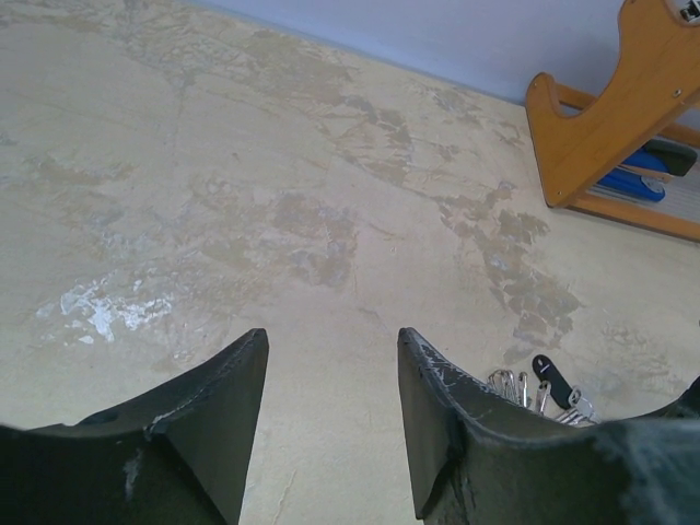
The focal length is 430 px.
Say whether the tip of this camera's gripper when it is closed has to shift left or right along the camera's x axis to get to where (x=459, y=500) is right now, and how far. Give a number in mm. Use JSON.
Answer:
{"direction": "right", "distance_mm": 24}

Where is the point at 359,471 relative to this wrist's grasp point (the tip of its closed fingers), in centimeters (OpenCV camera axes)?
(1.1, 11.2, 13.3)

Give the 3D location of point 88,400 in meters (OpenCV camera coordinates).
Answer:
(-0.162, 0.081, 0.254)

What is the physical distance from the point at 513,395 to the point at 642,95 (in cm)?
27.6

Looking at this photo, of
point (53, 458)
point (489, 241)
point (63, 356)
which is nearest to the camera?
point (53, 458)

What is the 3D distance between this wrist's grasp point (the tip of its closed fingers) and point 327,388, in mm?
164

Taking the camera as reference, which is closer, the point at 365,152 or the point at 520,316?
the point at 520,316

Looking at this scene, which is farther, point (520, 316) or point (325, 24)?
point (325, 24)

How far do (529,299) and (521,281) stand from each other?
0.02 metres

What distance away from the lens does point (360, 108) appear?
1.449 ft

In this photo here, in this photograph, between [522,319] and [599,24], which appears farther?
[599,24]

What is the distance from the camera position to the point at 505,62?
517 millimetres

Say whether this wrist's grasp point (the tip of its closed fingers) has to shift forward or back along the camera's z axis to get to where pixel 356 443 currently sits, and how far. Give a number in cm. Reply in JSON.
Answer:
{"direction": "forward", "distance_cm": 14.0}

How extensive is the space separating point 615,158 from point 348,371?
0.995ft

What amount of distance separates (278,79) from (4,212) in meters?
0.26

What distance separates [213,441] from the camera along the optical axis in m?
0.09

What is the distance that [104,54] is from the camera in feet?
1.24

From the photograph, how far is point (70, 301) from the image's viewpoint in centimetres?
27.6

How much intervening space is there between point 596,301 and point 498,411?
39.9 cm

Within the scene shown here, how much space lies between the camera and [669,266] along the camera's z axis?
1.548 feet

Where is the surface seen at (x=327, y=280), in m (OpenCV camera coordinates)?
(-0.022, 0.011, 0.339)

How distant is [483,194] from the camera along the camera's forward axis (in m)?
0.44

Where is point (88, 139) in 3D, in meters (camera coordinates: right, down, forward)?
(-0.212, -0.101, 0.334)

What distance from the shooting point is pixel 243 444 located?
0.11 m

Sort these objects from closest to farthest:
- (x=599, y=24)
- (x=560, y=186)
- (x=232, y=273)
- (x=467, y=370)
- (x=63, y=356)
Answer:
(x=63, y=356) → (x=232, y=273) → (x=467, y=370) → (x=560, y=186) → (x=599, y=24)

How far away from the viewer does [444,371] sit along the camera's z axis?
0.10 m

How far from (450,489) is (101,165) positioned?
1.158 ft
